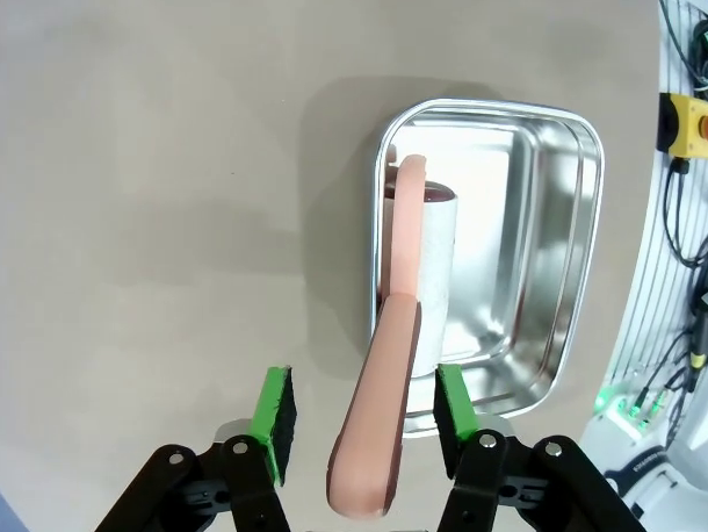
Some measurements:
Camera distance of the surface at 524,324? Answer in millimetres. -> Looks like 273 mm.
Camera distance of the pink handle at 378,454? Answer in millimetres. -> Looks like 102 mm.
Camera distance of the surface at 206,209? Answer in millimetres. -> Looks like 216 mm.
